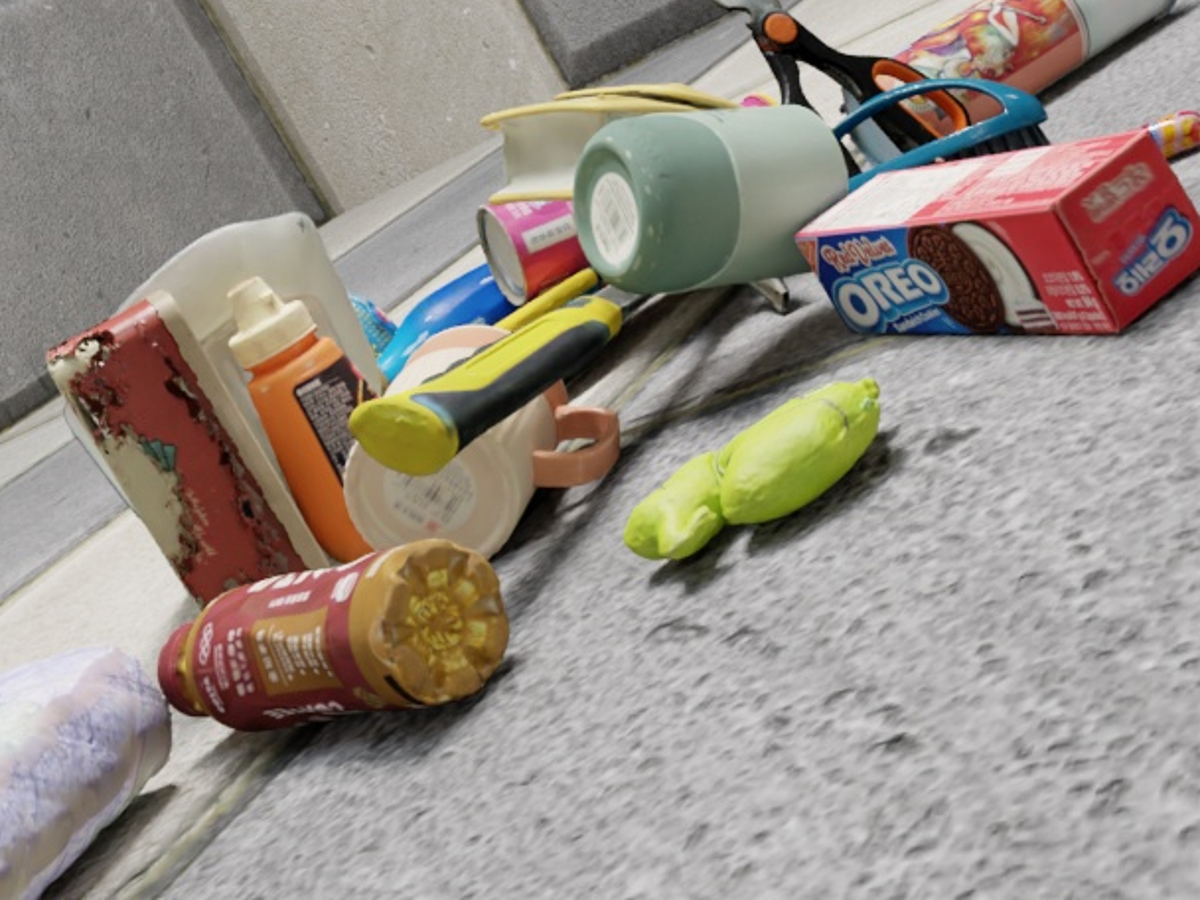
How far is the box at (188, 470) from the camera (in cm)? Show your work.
Edges: (98, 324), (265, 578)
Real size ≈ 13.9 cm
Size in pixels = √((265 - 98)² + (578 - 324)²) = 304 px
Focal length ≈ 1810 px
Distance from the camera = focal length · real size / size in pixels = 1810 · 13.9 / 304 = 82.8 cm
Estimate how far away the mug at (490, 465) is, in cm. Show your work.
Edges: (503, 332), (357, 530)
Real size ≈ 11.2 cm
Size in pixels = √((503 - 357)² + (530 - 332)²) = 246 px
Distance from the camera = focal length · real size / size in pixels = 1810 · 11.2 / 246 = 82.4 cm
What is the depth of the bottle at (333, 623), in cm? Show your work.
Edges: (159, 687), (504, 600)
Real size ≈ 13.5 cm
Size in pixels = √((504 - 159)² + (687 - 600)²) = 356 px
Distance from the camera = focal length · real size / size in pixels = 1810 · 13.5 / 356 = 68.6 cm
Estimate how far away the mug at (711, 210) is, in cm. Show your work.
Edges: (571, 208), (848, 191)
Real size ≈ 13.0 cm
Size in pixels = √((848 - 571)² + (208 - 191)²) = 278 px
Distance from the camera = focal length · real size / size in pixels = 1810 · 13.0 / 278 = 84.6 cm
